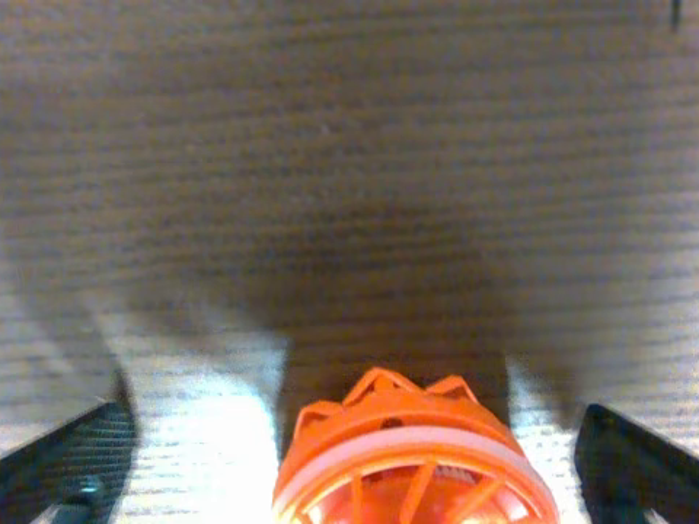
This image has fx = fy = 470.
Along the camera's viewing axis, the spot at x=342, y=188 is 8.6 cm out.
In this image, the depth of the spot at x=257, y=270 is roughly 9.0 cm.
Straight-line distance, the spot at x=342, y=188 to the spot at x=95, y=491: 7.0 cm.
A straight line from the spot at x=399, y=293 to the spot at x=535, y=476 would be 4.0 cm long.
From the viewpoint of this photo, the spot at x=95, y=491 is 8.3 cm away.
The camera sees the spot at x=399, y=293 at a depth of 9.2 cm.
